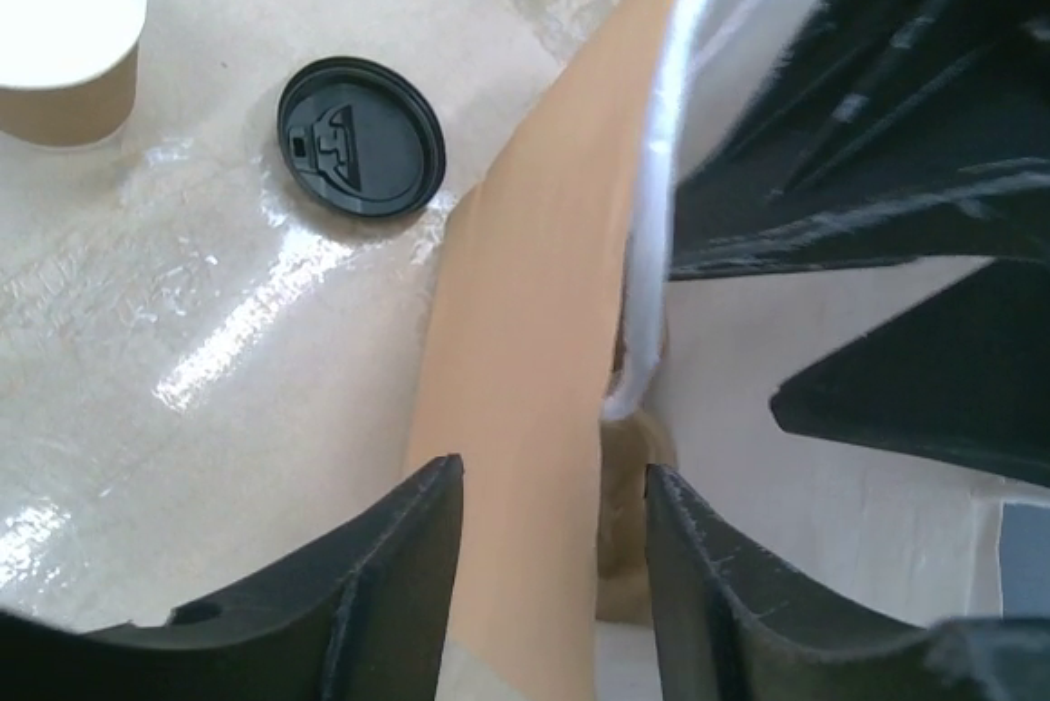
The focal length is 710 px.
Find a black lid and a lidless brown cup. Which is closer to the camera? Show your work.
Black lid: at (359, 136), depth ≈ 38.8 cm
Lidless brown cup: at (75, 42), depth ≈ 26.5 cm
Compare the depths: 26.5 < 38.8
Closer to the camera: lidless brown cup
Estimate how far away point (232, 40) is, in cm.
37.3
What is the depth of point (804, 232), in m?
0.12
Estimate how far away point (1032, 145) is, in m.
0.10
